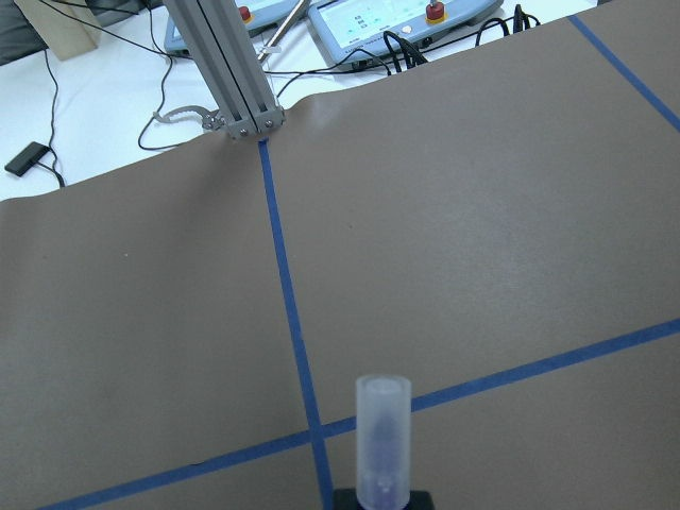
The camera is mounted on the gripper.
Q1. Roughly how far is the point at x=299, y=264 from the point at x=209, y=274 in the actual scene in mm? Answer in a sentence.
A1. My estimate is 94mm.

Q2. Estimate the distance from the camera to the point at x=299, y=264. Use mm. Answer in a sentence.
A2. I'd say 472mm.

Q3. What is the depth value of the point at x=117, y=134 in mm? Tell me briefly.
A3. Depth: 875mm.

